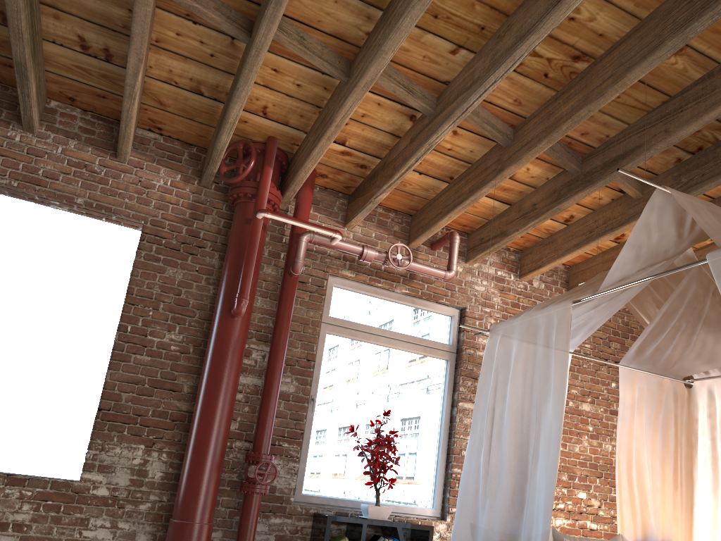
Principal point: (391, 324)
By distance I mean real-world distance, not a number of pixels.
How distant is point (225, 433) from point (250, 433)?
0.36 metres

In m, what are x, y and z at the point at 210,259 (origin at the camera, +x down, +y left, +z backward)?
(-0.48, 1.33, -4.57)

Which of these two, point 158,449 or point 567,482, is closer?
point 158,449

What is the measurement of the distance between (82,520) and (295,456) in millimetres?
1425

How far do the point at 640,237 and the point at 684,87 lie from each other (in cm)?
107

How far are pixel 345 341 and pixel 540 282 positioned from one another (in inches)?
81.0

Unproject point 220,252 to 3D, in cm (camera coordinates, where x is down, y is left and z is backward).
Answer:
(-53, 127, -461)

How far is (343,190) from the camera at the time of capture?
509 centimetres

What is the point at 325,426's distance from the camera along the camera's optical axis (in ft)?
15.7

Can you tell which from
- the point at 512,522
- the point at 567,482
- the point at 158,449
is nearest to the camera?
the point at 512,522

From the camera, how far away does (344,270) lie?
503 cm

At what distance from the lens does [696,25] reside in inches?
113

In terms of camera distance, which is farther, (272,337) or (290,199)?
(290,199)

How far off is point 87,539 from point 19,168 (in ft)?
8.09

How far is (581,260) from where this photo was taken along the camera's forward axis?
233 inches

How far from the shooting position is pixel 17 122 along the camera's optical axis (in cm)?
418

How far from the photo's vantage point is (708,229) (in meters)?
2.78

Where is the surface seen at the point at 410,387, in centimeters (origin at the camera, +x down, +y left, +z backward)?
(53, -16, -519)

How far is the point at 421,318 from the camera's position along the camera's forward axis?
5.36 meters

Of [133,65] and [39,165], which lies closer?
[133,65]

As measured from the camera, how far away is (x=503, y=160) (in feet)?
13.7

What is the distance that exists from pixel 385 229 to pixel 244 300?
159 centimetres

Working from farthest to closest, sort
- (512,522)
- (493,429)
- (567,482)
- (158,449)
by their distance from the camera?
1. (567,482)
2. (158,449)
3. (493,429)
4. (512,522)
